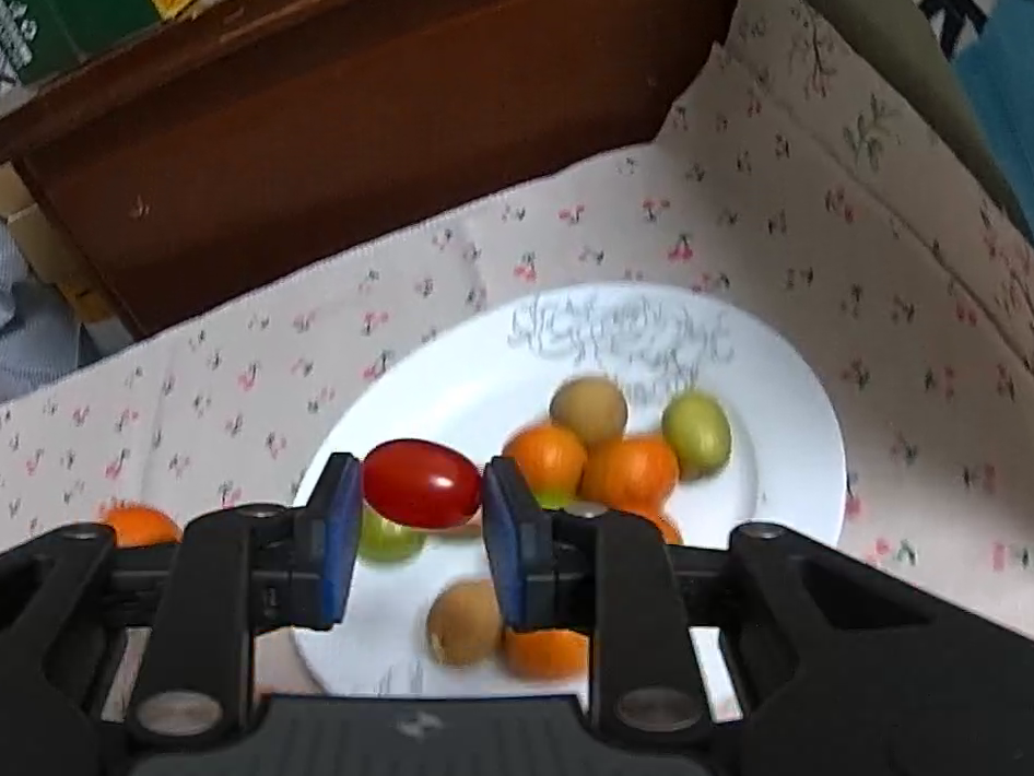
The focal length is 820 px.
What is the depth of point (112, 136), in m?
0.460
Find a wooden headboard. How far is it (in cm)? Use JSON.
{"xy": [468, 23], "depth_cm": 41.1}
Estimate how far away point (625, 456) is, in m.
0.249
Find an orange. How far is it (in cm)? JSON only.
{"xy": [632, 472], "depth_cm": 24.6}
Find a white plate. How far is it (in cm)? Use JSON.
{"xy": [485, 378], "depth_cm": 33.9}
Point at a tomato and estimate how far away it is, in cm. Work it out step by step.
Position in the image: (413, 482)
Edge pixels: (421, 441), (421, 528)
Size in the image = 528 − 441 = 87 px
Physical size ≈ 1.6 cm
Depth = focal length × physical size ÷ size in the image = 820 × 1.6 ÷ 87 = 15.1 cm
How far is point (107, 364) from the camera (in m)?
0.481
